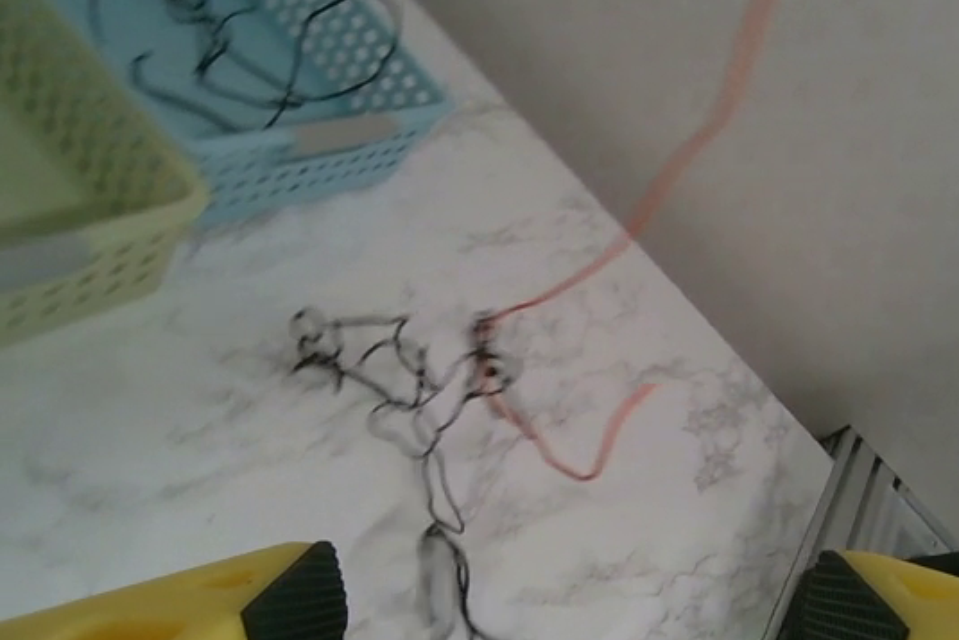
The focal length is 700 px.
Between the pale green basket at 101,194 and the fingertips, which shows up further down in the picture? The fingertips are further down in the picture.
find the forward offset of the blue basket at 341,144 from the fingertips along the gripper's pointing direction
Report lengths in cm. 35.1 cm from the fingertips.
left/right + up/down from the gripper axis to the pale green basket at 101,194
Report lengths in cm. Move 26.0 cm to the left and 2.8 cm down.
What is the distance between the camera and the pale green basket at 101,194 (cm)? Around 37.3 cm.
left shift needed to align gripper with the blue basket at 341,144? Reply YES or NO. YES
